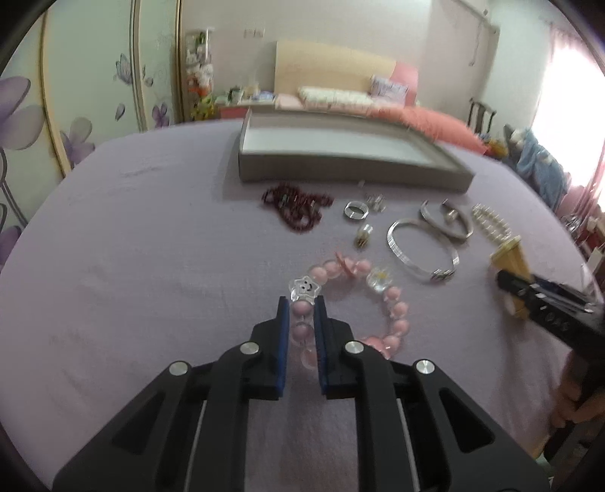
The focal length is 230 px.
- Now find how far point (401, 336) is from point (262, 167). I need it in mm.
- 197mm.
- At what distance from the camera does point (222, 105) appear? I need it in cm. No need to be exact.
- 156cm.
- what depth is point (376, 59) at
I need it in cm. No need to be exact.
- 162cm.
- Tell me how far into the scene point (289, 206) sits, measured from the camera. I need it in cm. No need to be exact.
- 21cm.
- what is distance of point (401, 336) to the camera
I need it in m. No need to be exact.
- 0.13m.
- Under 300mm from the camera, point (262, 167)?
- Yes.
